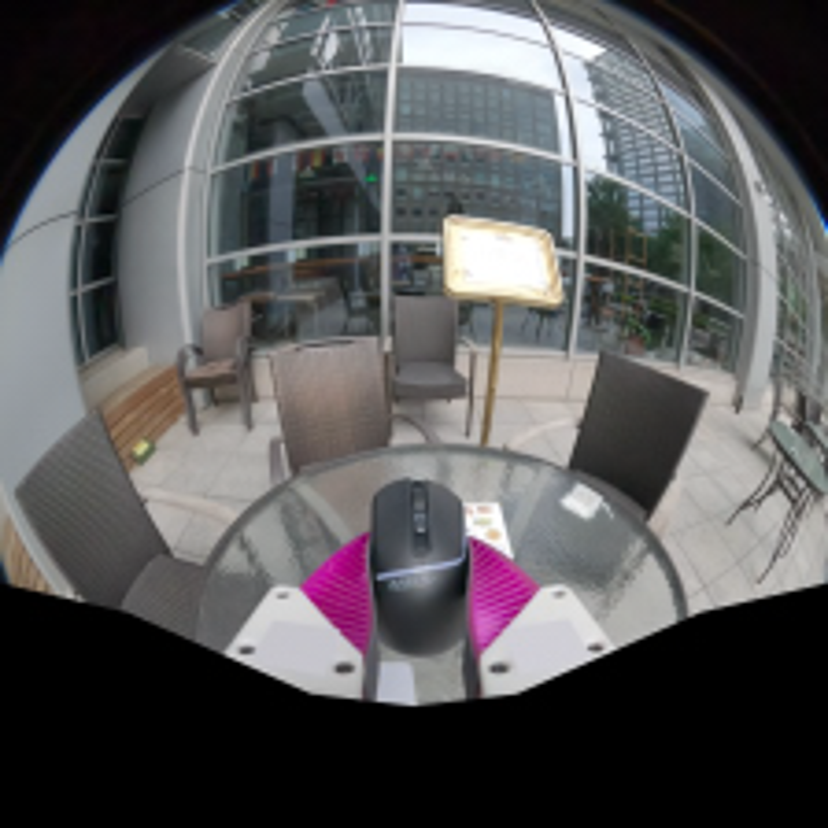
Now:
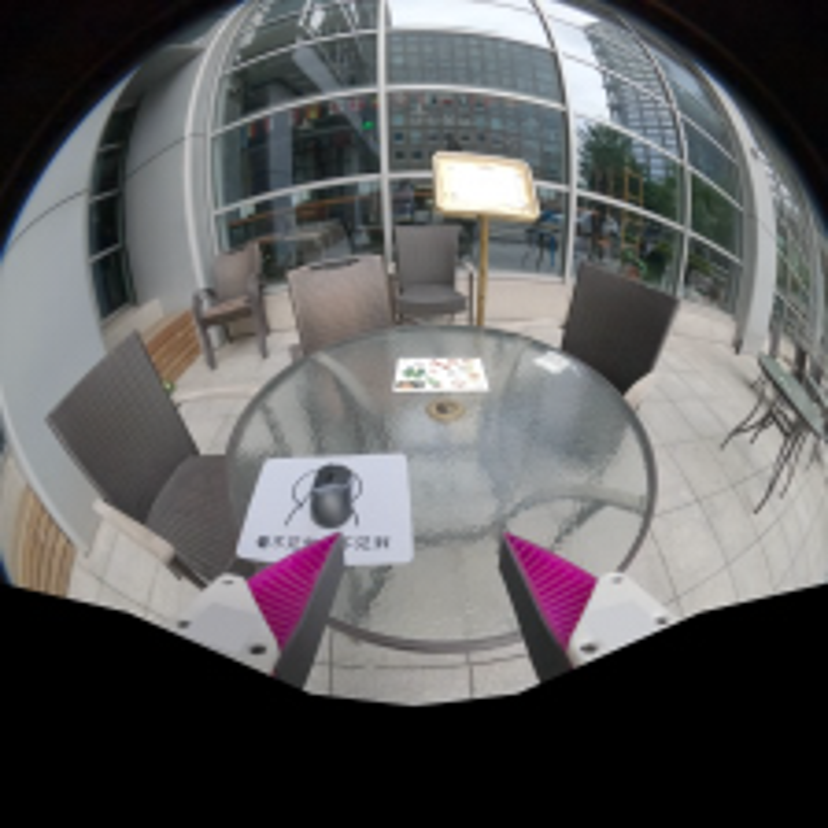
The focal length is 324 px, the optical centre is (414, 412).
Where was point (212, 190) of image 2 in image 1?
[207, 235]
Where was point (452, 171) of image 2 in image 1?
[466, 242]
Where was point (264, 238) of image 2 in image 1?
[257, 295]
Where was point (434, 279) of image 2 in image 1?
[432, 356]
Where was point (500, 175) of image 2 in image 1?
[520, 248]
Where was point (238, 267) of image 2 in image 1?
[227, 327]
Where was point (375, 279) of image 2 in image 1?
[369, 364]
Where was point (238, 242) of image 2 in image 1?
[230, 296]
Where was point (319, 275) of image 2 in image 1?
[308, 356]
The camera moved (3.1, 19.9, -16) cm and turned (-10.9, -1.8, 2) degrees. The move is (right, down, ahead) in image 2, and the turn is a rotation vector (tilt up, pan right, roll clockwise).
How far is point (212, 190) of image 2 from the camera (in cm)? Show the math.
Match in image 1: (207, 235)
Lens distortion: too large to triangulate
Estimated depth ≈ 215.3 cm
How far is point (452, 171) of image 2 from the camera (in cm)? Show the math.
Match in image 1: (466, 242)
Lens distortion: too large to triangulate
Estimated depth ≈ 104.8 cm
